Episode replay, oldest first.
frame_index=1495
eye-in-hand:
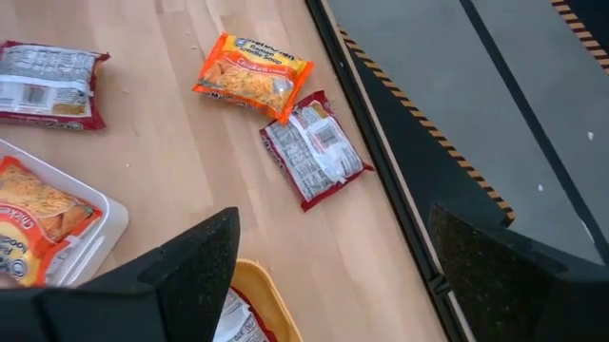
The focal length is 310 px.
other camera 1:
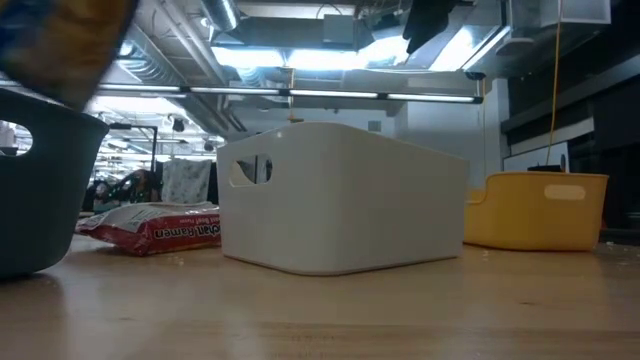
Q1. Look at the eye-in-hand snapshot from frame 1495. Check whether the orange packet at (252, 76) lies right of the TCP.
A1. No

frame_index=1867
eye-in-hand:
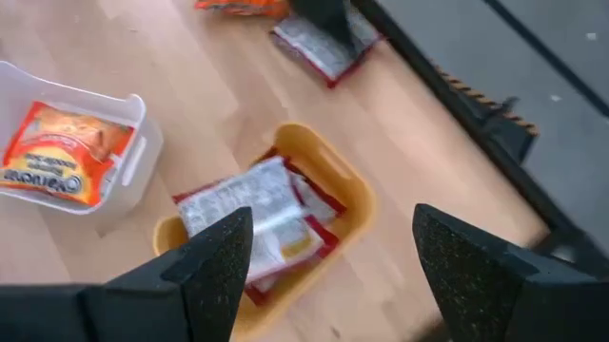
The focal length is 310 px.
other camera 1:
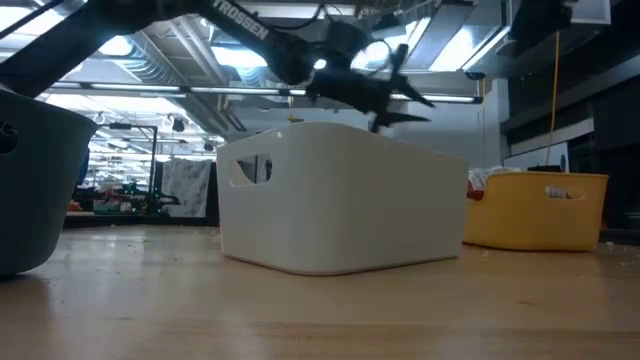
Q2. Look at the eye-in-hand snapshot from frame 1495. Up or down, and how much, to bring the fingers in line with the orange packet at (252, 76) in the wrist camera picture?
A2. That's 2.6 cm up, gripper frame.

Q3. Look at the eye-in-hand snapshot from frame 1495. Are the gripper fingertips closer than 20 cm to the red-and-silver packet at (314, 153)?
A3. No

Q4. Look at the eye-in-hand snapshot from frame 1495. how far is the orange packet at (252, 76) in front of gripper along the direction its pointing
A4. 35.5 cm.

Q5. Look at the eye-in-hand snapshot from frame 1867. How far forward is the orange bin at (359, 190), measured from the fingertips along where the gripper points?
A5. Something like 21.0 cm.

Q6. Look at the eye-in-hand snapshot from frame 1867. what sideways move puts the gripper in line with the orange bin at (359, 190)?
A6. Maybe 4.9 cm right.

